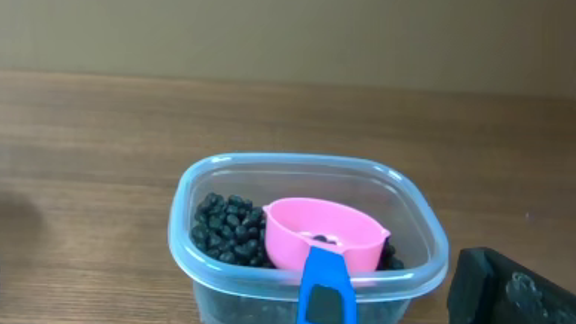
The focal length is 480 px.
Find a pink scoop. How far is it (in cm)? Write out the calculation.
Pixel: (302, 217)
Opposite edges: (266, 232), (385, 238)
Size in pixels = √((385 − 266)² + (238 − 232)²) = 119 px
Actual size ≈ 7.4 cm
Depth = focal length × actual size / size in pixels = 480 × 7.4 / 119 = 29.8 cm
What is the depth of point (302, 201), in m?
0.324
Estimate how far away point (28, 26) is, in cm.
60.4
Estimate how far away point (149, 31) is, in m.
0.609
